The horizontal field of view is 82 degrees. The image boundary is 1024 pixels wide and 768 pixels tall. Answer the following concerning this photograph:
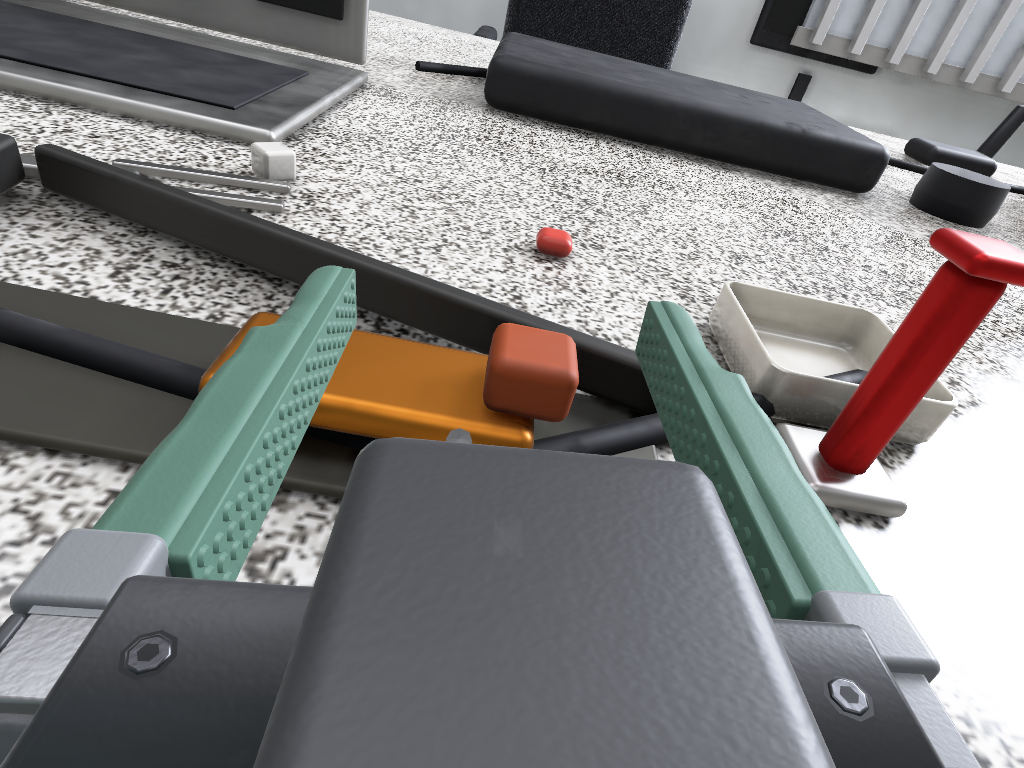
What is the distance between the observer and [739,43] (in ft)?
7.194

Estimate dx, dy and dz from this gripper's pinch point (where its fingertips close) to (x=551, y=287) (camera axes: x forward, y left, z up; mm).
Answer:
(181, -26, 36)

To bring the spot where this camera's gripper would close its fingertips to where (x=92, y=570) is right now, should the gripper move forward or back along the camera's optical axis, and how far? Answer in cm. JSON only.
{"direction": "back", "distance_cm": 9.8}

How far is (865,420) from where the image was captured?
8.99 inches

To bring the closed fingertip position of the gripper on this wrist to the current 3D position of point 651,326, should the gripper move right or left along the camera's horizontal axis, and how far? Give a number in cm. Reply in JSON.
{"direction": "right", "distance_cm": 4.1}

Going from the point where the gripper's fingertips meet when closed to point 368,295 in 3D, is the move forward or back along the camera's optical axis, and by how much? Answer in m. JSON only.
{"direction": "forward", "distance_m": 0.104}

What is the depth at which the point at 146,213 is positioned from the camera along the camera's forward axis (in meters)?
0.295

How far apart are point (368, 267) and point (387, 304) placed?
0.018m

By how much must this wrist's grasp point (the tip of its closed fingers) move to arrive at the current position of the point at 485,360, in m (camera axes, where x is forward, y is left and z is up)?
(0.056, 0.007, -0.012)

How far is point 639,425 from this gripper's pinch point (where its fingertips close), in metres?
0.095

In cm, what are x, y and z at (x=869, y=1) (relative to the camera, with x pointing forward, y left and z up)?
(205.3, -124.2, 132.9)

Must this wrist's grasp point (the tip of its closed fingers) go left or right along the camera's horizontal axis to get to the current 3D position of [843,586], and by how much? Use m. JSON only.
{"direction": "right", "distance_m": 0.050}

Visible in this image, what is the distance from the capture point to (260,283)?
286 mm

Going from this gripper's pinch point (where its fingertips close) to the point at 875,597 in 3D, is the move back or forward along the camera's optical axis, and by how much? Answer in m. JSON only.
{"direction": "back", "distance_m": 0.086}

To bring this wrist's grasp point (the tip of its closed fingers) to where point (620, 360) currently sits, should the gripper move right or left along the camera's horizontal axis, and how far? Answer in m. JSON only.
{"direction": "right", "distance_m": 0.048}

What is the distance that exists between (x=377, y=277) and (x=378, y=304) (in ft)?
0.043

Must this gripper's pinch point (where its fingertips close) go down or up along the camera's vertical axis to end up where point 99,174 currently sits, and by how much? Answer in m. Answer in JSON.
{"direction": "up", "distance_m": 0.084}

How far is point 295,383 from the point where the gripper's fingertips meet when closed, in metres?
0.069

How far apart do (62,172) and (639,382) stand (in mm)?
308

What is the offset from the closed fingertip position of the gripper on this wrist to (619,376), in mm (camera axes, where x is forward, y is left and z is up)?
(79, -48, -17)
